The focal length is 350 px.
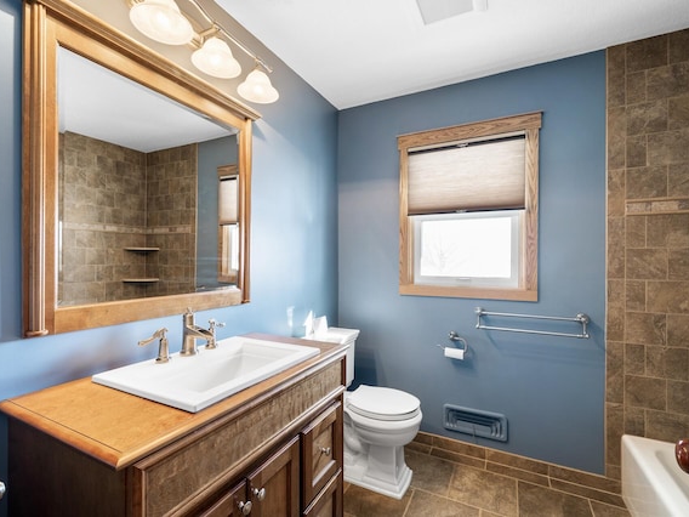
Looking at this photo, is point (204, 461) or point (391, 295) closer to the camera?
point (204, 461)

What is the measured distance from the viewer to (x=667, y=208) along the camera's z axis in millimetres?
1866

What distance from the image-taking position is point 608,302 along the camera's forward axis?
1994mm

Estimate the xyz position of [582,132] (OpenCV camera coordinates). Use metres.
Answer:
(1.38, -0.73, 2.06)

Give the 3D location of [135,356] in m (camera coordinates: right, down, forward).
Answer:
(-0.78, 0.36, 1.31)

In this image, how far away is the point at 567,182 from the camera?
2.09 metres

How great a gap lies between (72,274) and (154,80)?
31.3 inches

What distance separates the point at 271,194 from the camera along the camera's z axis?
6.68ft

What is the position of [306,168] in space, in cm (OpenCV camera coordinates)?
(-25, -60, 236)

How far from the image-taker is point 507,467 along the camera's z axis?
2193 millimetres

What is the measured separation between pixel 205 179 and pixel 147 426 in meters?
1.11

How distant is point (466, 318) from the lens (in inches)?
91.8

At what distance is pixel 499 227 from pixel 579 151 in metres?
0.61

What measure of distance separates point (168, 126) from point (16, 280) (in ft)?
2.55

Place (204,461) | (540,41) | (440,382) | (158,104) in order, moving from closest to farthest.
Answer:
(204,461)
(158,104)
(540,41)
(440,382)

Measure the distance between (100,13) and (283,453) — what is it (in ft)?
5.29

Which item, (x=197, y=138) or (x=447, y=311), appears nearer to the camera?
(x=197, y=138)

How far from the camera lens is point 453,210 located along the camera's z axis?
2.38 m

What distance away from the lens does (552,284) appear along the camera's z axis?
2121 mm

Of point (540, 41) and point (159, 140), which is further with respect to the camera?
point (540, 41)

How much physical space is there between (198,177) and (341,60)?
1.17m

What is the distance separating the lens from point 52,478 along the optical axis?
86 cm

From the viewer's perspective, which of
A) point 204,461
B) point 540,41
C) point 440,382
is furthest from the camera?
point 440,382
